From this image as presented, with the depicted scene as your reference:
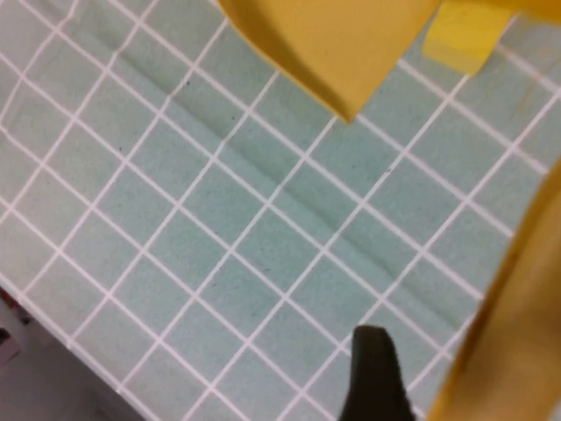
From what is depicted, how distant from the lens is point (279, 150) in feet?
1.120

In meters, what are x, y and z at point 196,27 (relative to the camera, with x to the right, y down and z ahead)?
(-0.053, -0.127, 0.348)

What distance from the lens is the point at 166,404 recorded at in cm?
36.3

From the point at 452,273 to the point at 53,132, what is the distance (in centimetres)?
28.1

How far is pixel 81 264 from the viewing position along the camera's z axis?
37.1cm

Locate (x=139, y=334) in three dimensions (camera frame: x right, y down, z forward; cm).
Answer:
(-9.5, 7.7, 36.5)

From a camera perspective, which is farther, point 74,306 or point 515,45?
point 74,306

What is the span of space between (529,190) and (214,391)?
23.5 cm

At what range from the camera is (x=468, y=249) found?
32.4 centimetres

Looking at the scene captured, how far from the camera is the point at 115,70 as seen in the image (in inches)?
14.15

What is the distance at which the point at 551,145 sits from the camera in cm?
31.3

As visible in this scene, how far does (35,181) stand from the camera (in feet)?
1.228

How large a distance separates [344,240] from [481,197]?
86 mm

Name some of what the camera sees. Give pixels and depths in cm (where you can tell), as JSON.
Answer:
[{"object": "dustpan", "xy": [325, 44], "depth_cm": 33.1}, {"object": "cube", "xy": [460, 34], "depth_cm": 28.3}, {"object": "handle", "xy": [516, 333]}]

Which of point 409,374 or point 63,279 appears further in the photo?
point 63,279

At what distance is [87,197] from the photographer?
36.8 centimetres

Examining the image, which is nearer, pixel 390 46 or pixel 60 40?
pixel 390 46

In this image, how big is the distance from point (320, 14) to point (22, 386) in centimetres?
40.0
